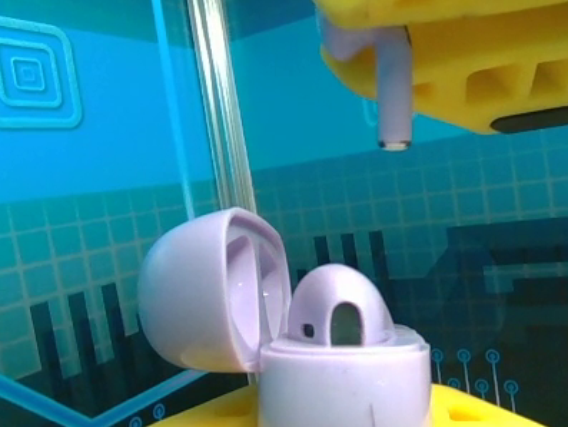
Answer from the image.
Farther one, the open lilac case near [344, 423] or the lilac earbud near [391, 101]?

the lilac earbud

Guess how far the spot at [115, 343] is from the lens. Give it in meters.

~0.670m

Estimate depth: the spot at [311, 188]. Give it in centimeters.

~78.2cm

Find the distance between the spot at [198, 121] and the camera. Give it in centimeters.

~82.0cm

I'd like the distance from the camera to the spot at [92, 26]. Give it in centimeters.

~68.9cm

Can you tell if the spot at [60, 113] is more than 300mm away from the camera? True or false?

true

